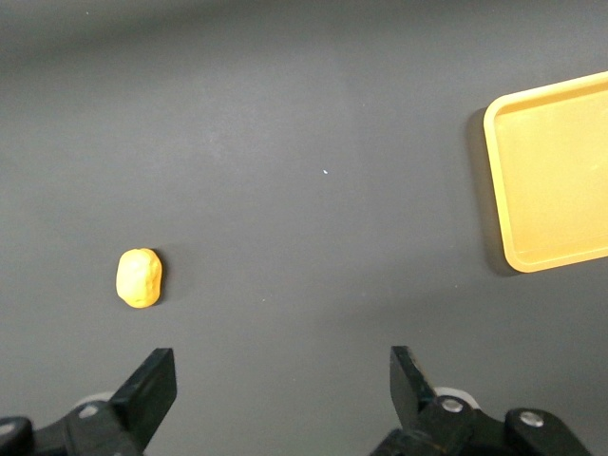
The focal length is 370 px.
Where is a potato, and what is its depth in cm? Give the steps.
Position in the image: (139, 277)
Edge pixels: (139, 248), (139, 308)
Apparent span = 308 - 248 = 60 px
Actual span ≈ 9.2 cm
Distance = focal length × actual span / apparent span = 370 × 9.2 / 60 = 56.7 cm
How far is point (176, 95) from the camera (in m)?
0.553
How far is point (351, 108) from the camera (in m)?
0.551
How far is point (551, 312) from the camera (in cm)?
58.4
